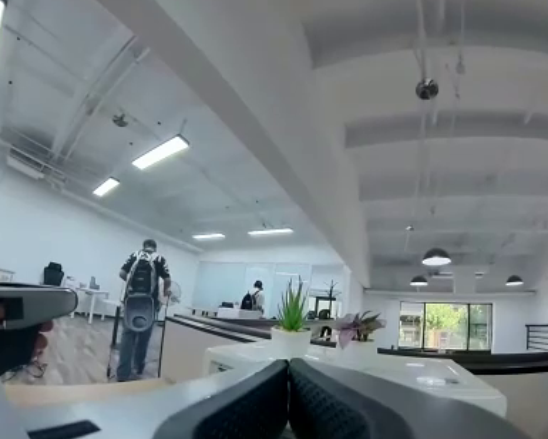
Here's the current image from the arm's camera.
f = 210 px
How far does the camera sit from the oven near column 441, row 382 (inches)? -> 7.0 inches
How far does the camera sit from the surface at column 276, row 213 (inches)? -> 212.9 inches
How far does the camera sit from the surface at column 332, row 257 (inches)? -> 191.7 inches
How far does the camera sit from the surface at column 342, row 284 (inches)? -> 178.6 inches
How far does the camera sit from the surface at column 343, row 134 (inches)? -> 123.9 inches
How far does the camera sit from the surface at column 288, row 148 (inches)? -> 63.9 inches
